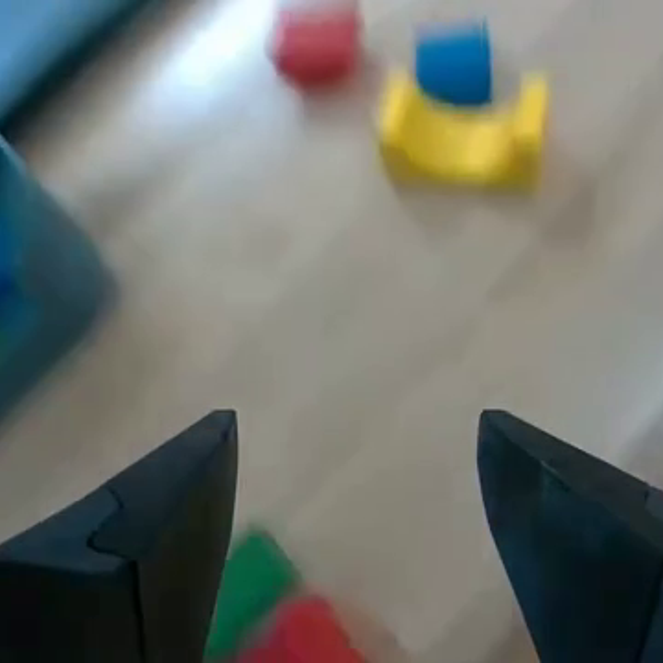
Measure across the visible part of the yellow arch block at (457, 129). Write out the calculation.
Physical span ≈ 6.0 cm
Edges: (380, 129), (543, 131)
Apparent span = √((543 − 380)² + (131 − 129)²) = 163 px
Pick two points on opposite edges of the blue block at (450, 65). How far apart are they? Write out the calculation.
Physical span ≈ 3.0 cm
Edges: (417, 67), (490, 63)
Apparent span = √((490 − 417)² + (67 − 63)²) = 73 px
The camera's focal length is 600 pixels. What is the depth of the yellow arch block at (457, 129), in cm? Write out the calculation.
Depth = focal length × physical span ÷ apparent span = 600 × 6.0 ÷ 163 = 22.1 cm
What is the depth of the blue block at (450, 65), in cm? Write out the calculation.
Depth = focal length × physical span ÷ apparent span = 600 × 3.0 ÷ 73 = 24.7 cm
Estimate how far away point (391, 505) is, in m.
0.22
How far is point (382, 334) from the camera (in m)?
0.24
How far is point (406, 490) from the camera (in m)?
0.22
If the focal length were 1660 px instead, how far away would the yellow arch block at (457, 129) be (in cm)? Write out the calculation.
Depth = focal length × physical span ÷ apparent span = 1660 × 6.0 ÷ 163 = 61.1 cm
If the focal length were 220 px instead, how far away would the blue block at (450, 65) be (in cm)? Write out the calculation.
Depth = focal length × physical span ÷ apparent span = 220 × 3.0 ÷ 73 = 9.0 cm
